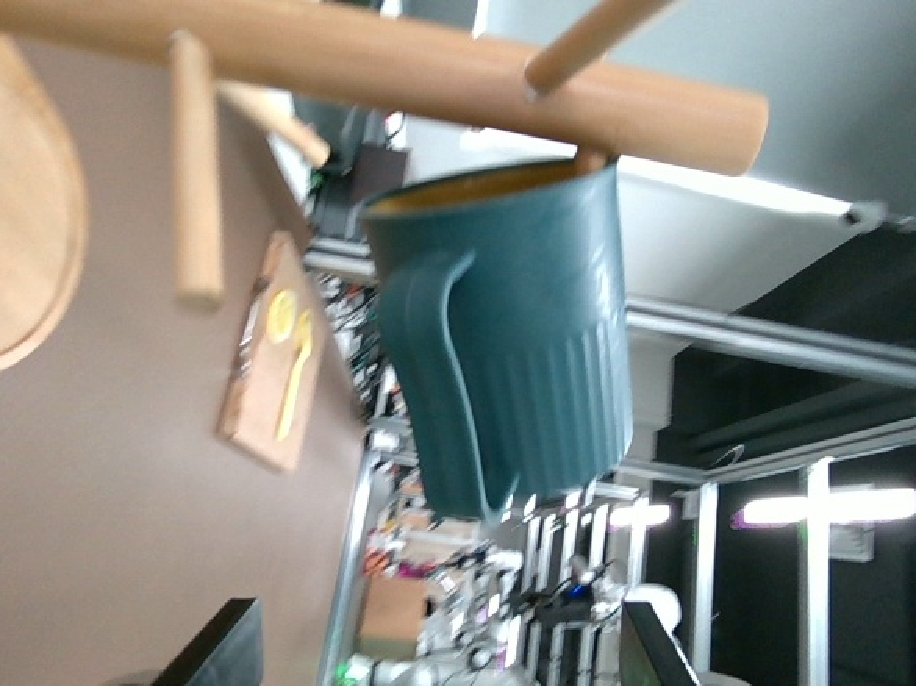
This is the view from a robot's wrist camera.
Sideways, where's the handle at pixel (413, 324) compared to the fingertips, in cm? Return JSON. Count left as positive.
Answer:
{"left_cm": 0.8}
What's the image-vertical offset of the handle at pixel (413, 324) from the gripper's line in the wrist camera, in cm? Return JSON. Positive means down.
Answer:
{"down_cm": -7.7}
